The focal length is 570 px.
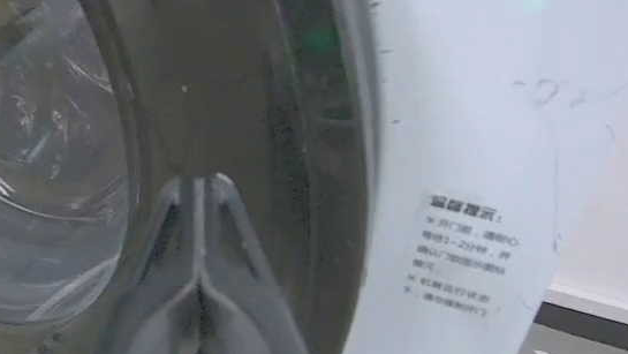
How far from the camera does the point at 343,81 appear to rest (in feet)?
0.502

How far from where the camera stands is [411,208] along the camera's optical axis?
216mm

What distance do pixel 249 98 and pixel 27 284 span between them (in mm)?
243

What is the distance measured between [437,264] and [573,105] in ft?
0.244

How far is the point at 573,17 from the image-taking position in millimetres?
173

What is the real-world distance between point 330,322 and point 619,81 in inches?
4.39

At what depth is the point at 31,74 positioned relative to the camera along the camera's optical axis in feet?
0.930

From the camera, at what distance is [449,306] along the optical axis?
0.235 metres

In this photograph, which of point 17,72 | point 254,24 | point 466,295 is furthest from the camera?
point 17,72

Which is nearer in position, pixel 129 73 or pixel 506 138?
pixel 129 73

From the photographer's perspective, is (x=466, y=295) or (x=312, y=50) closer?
(x=312, y=50)

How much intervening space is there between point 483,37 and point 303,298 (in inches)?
3.82

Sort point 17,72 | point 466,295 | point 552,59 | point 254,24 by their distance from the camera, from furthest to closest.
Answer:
point 17,72
point 466,295
point 552,59
point 254,24

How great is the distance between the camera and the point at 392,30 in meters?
0.185

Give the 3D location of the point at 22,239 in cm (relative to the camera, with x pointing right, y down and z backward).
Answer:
(-18.5, 4.1, -33.4)

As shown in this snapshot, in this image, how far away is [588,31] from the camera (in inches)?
6.82

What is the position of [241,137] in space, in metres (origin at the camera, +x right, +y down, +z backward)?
(-0.021, -0.011, -0.164)

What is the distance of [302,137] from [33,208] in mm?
246

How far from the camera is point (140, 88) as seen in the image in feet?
0.544

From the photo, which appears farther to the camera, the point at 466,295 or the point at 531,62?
the point at 466,295

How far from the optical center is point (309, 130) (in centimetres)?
15.8

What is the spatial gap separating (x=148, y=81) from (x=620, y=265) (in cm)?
77.0

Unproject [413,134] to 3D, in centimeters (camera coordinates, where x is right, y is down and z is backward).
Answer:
(3.2, -1.4, -20.1)
